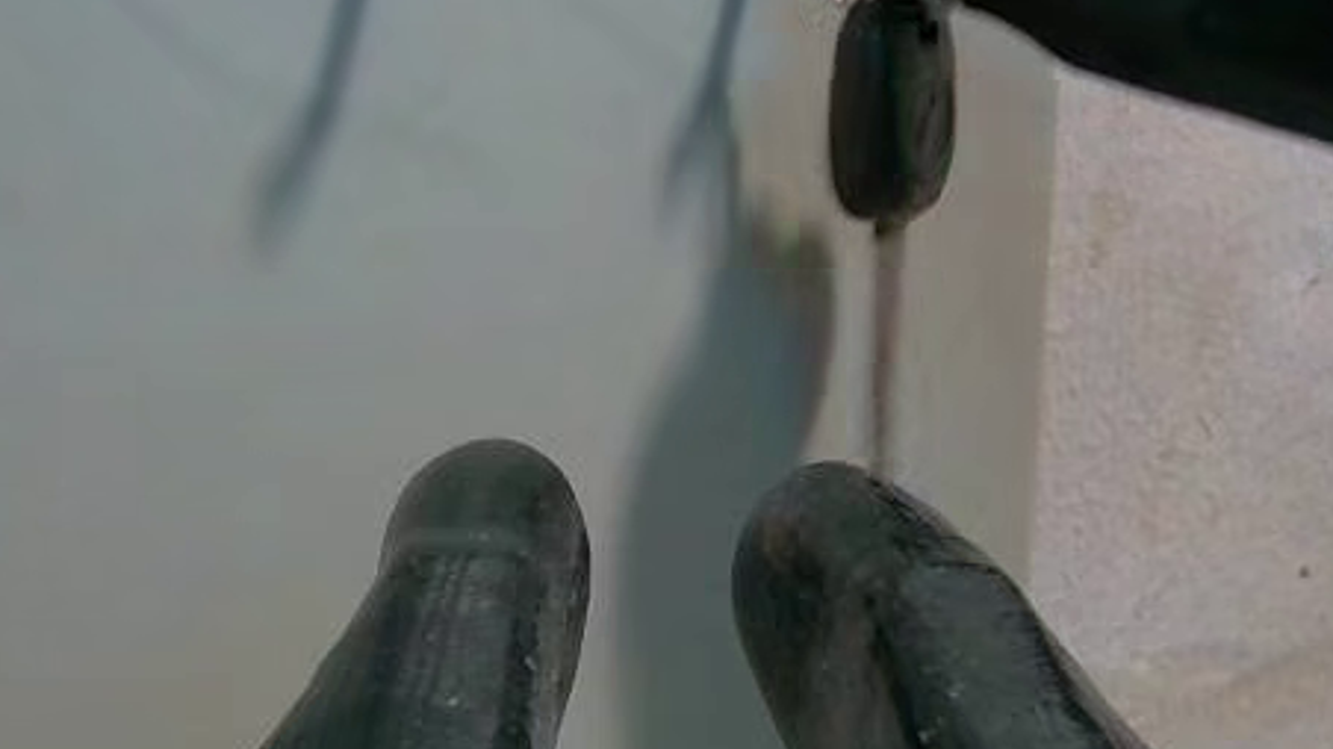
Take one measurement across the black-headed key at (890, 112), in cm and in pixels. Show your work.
True span ≈ 1.8 cm
Edges: (830, 112), (954, 112)
Span in the image = 954 − 830 = 124 px
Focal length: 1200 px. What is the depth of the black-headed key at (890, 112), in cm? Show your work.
Depth = focal length × true span ÷ span in the image = 1200 × 1.8 ÷ 124 = 17.4 cm
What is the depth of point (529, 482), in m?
0.09
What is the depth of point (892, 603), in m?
0.07
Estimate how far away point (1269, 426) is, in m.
0.28
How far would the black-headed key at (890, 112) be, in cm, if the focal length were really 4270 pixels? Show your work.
Depth = focal length × true span ÷ span in the image = 4270 × 1.8 ÷ 124 = 62.0 cm
